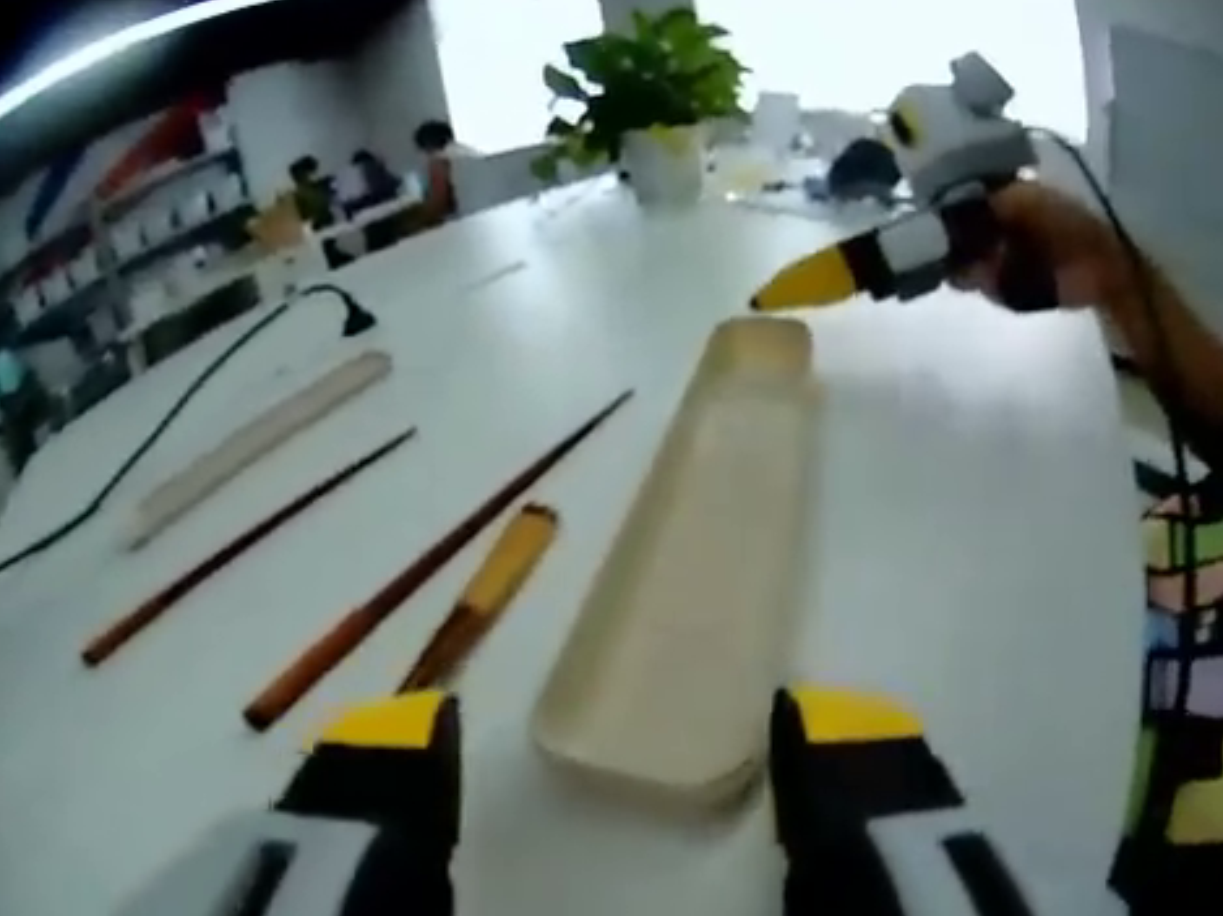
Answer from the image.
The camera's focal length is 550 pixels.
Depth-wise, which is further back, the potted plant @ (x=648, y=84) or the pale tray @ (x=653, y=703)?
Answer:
The potted plant.
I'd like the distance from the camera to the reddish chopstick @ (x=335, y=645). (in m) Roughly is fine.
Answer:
Approx. 0.16 m.
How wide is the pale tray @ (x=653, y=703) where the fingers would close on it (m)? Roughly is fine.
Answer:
Approx. 0.06 m.
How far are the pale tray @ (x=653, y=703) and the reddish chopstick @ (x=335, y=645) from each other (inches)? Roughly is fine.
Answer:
Approx. 4 in.
